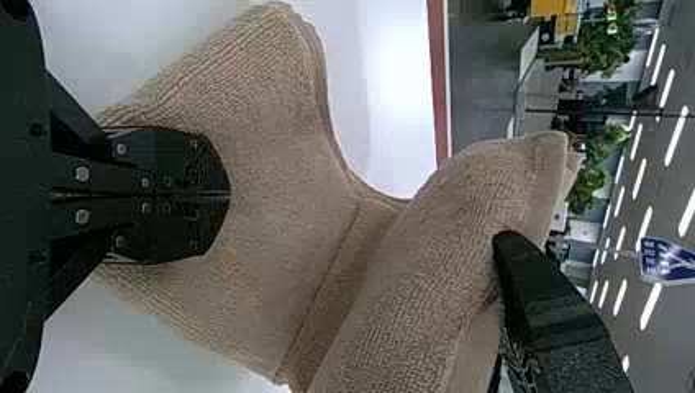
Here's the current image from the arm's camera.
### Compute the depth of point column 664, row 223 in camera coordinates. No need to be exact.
659 centimeters

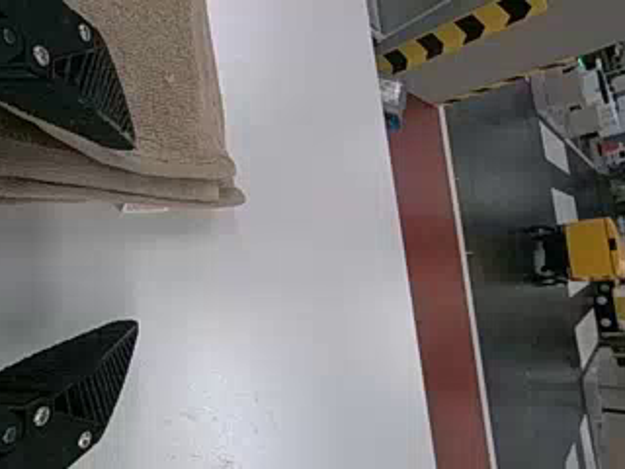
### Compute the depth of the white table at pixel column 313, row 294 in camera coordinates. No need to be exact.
33 centimeters

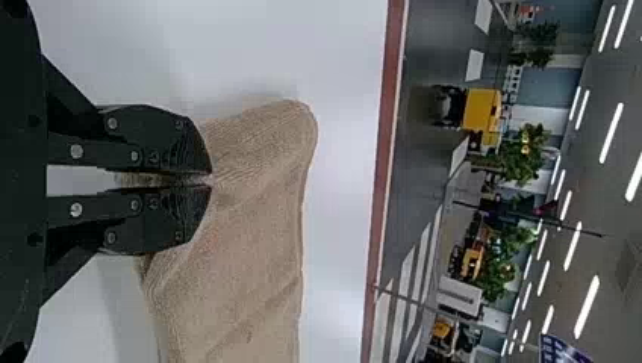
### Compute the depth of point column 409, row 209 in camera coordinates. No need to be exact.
436 centimeters

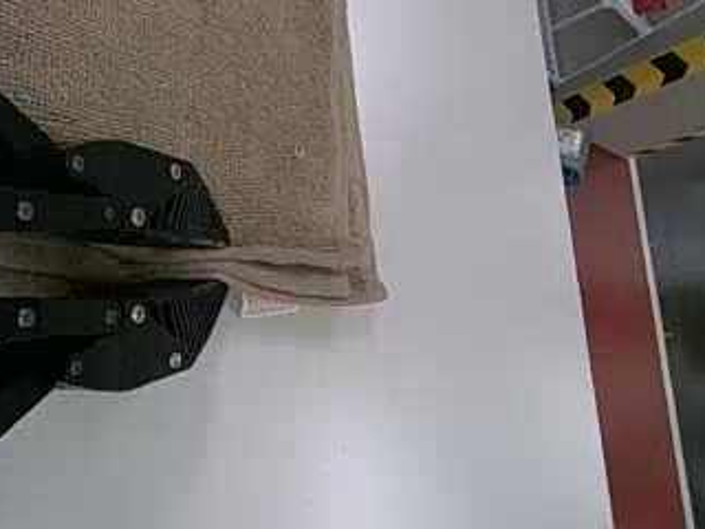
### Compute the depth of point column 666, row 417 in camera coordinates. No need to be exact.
232 centimeters

